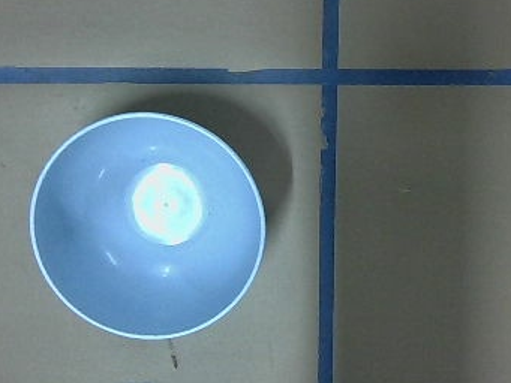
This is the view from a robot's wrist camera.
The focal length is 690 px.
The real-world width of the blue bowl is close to 13.5 cm.
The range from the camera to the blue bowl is 45.2 cm.
